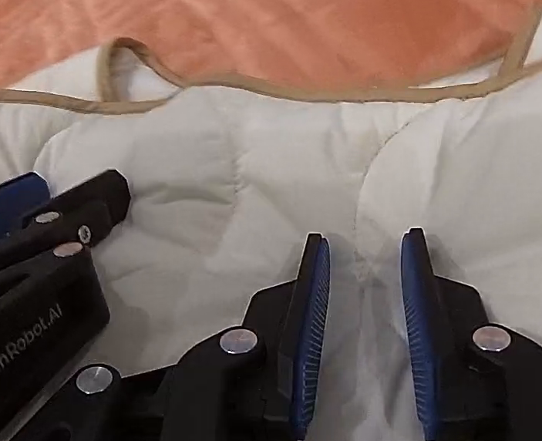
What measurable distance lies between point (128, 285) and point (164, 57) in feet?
0.428

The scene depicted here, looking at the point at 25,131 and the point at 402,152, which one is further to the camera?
the point at 25,131

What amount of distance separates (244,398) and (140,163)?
10.5cm

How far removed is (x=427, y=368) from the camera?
0.253 ft

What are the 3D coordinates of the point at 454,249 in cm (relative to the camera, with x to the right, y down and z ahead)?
(4.5, 0.8, 11.4)

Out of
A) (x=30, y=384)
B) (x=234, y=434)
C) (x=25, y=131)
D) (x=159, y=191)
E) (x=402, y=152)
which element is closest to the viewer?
(x=234, y=434)

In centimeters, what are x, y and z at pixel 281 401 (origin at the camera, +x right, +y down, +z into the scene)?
(0.1, 2.9, 7.4)

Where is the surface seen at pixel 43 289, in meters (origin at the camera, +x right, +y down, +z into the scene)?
(-0.050, 0.017, 0.096)

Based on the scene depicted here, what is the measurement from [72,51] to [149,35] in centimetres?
6.0

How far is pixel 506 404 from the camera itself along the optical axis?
63 millimetres

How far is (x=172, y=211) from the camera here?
0.495 feet

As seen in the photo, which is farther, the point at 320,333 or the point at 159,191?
the point at 159,191

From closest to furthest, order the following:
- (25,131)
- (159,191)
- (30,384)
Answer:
(30,384), (159,191), (25,131)

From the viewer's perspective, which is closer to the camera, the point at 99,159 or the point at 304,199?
the point at 304,199

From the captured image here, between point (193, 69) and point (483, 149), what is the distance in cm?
14.4

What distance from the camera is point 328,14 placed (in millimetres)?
202

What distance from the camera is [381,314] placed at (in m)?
0.116

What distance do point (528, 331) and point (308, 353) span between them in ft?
0.169

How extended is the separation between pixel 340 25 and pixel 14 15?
0.891 ft

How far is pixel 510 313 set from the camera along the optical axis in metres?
0.100

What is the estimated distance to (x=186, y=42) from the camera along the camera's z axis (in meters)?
0.226

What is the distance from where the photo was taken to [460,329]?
3.30 inches

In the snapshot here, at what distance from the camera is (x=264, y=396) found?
76mm
